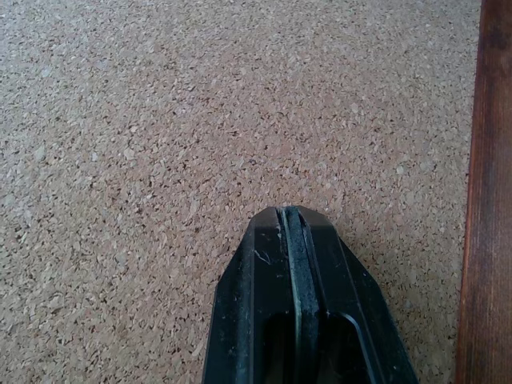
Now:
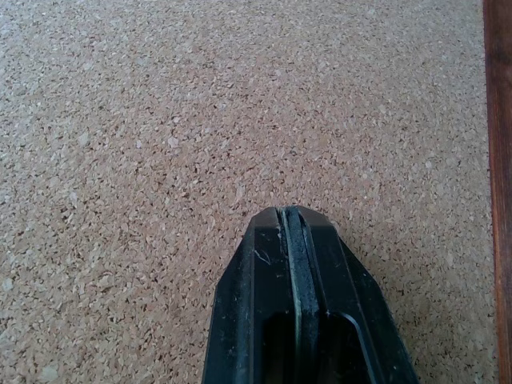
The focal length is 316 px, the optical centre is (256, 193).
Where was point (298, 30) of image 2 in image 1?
[268, 19]
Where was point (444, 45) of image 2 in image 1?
[432, 28]
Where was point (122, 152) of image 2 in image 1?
[77, 166]
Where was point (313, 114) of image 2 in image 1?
[277, 116]
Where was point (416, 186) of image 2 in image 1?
[384, 194]
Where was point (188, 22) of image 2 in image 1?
[151, 17]
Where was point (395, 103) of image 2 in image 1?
[369, 101]
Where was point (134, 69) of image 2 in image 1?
[93, 74]
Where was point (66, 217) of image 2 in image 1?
[20, 236]
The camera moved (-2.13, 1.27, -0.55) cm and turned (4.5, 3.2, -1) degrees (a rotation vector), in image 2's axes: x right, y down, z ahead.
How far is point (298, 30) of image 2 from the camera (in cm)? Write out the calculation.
Match in image 1: (268, 19)
Lens distortion: small
Without the rotation = (268, 19) rotated by (-4.5, -3.2, 1) degrees = (253, 50)
Parallax in x = 253 − 298 = -45 px
Pixels from centre = 253 − 256 = -3 px
Depth = (focal length × move right − pixels from centre × move ahead) / parallax = (316 × (-2.13) − (-3) × (-0.55)) / (-45) = (-673.08 − 1.65) / (-45) = -674.73 / (-45) = 15.0 cm
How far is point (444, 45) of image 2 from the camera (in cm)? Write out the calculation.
Match in image 1: (432, 28)
Lens distortion: small
Without the rotation = (432, 28) rotated by (-4.5, -3.2, 1) degrees = (406, 65)
Parallax in x = 406 − 444 = -38 px
Pixels from centre = 406 − 256 = 150 px
Depth = (focal length × move right − pixels from centre × move ahead) / parallax = (316 × (-2.13) − 150 × (-0.55)) / (-38) = (-673.08 − (-82.5)) / (-38) = -590.58 / (-38) = 15.5 cm
